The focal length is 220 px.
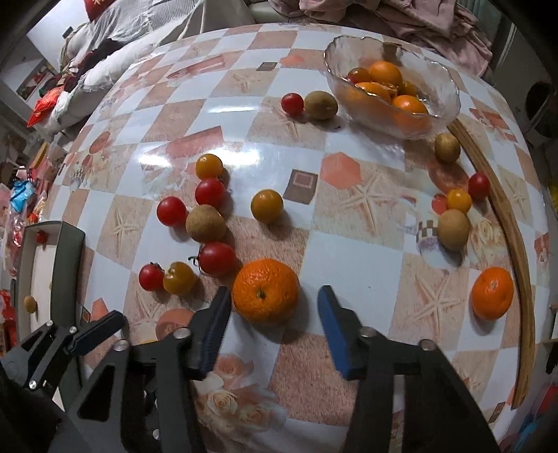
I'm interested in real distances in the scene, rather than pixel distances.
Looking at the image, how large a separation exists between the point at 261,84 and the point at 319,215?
0.520 ft

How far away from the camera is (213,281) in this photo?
137 mm

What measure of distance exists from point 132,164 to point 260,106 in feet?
0.475

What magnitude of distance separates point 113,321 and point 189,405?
0.428 ft

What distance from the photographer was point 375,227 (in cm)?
13.1

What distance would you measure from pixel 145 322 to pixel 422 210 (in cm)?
22.5

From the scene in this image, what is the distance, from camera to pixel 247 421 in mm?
107

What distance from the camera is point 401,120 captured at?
10.9 cm

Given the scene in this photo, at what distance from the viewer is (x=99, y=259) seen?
15.8cm

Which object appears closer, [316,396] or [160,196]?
[316,396]

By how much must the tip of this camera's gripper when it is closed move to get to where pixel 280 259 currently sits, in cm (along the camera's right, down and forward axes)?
(0.3, -2.3, 0.5)

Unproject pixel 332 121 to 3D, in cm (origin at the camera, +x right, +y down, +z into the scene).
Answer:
(5.0, -9.8, 15.7)

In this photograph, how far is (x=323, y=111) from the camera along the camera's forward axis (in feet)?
0.478

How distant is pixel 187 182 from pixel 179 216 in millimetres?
37

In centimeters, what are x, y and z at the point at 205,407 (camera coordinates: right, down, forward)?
(-4.9, 12.2, 11.3)

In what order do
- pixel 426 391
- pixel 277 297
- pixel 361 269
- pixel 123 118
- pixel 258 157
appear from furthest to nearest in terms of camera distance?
pixel 123 118, pixel 258 157, pixel 361 269, pixel 277 297, pixel 426 391

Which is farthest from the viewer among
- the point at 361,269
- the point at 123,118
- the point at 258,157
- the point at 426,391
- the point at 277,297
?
the point at 123,118

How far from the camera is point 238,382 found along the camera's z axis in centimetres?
11.6

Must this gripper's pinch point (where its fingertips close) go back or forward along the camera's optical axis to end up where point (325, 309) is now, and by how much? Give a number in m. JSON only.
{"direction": "back", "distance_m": 0.028}

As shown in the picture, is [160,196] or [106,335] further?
[160,196]

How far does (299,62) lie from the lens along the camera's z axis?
0.624ft

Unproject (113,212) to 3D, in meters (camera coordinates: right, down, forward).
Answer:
(-0.160, -0.025, 0.169)

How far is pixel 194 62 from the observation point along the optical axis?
8.98 inches

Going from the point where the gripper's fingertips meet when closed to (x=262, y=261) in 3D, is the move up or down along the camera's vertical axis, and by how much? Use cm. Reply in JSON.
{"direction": "up", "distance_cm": 2.4}

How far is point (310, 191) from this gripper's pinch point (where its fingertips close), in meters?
0.074

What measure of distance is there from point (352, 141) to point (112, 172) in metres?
0.249

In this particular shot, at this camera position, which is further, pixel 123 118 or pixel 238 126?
pixel 123 118
